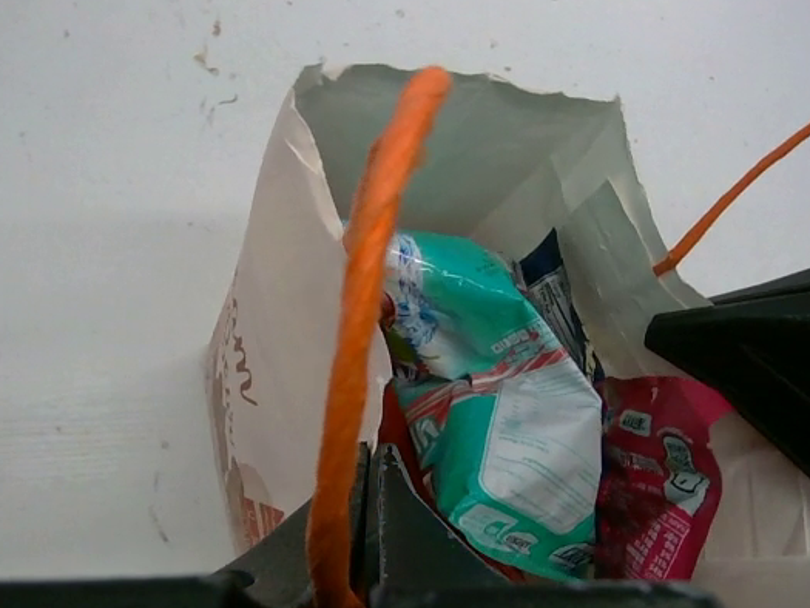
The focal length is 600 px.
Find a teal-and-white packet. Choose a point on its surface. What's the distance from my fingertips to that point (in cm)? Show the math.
Where the fingertips would meet: at (374, 448), depth ~ 14.8 cm
Teal-and-white packet: at (514, 422), depth ~ 17.8 cm
Forward = object depth - fingertip depth = 17.8 - 14.8 = 3.0 cm
Right of the fingertips ~ 4.0 cm
Down from the fingertips ~ -0.3 cm
Distance = sqrt(forward**2 + right**2 + down**2) = sqrt(3.0**2 + 4.0**2 + (-0.3)**2) = 5.0 cm
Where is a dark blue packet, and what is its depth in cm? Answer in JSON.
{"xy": [551, 283], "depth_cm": 24.9}
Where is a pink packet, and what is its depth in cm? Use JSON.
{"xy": [661, 491], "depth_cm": 21.7}
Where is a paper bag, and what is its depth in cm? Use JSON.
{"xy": [267, 361], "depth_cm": 19.0}
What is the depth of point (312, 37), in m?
0.496
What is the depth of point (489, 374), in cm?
19.0
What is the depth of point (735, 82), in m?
0.644
